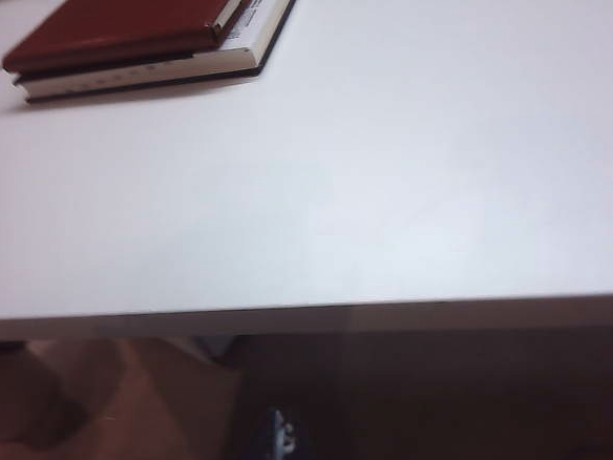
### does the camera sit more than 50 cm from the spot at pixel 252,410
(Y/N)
Y

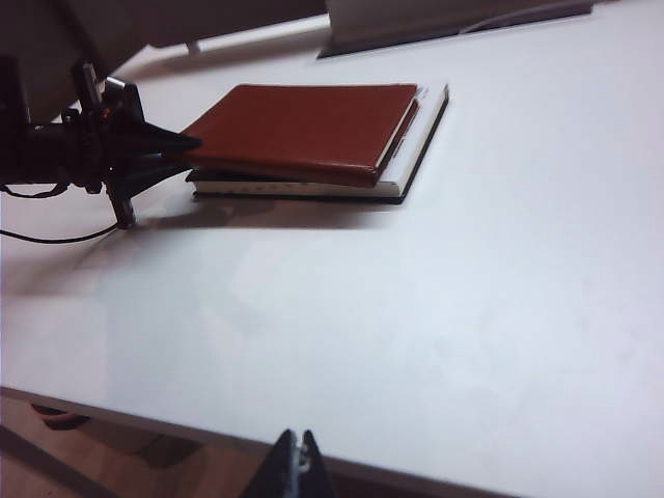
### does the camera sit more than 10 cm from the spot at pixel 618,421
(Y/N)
Y

